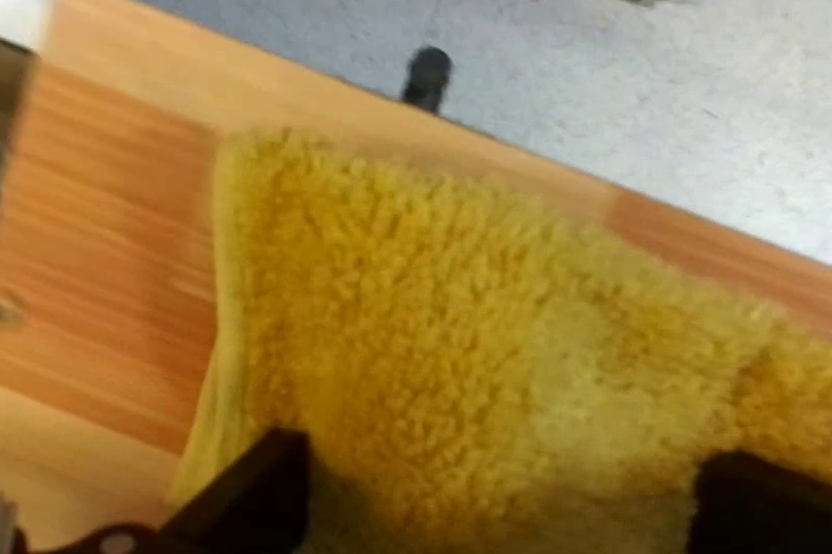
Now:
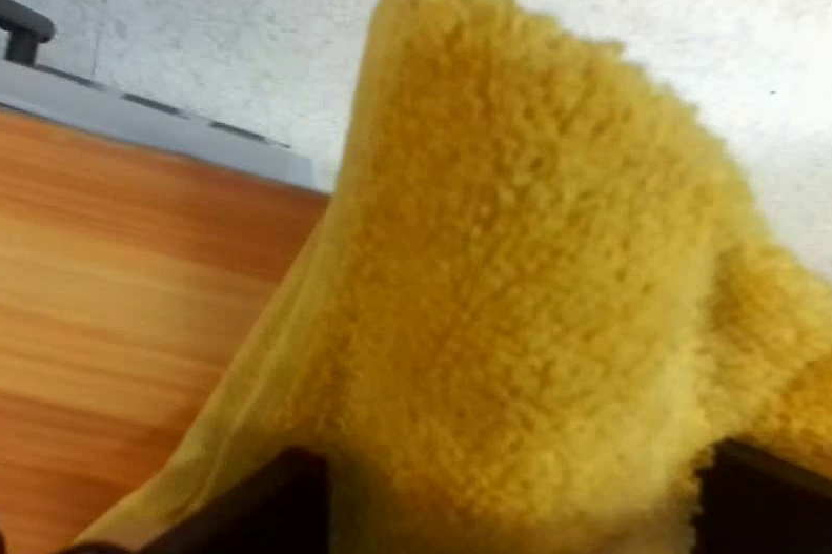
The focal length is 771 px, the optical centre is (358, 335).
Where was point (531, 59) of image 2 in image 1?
moved
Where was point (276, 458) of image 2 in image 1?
moved
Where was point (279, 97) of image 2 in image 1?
hidden
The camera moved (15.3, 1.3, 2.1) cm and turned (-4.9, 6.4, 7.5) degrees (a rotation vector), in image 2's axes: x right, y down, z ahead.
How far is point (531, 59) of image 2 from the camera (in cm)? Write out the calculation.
Match in image 1: it moved, so can't triangulate
Depth by eye ≈ 11.0 cm
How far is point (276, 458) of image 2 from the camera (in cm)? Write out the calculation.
Match in image 1: it moved, so can't triangulate
Depth by eye ≈ 12.6 cm
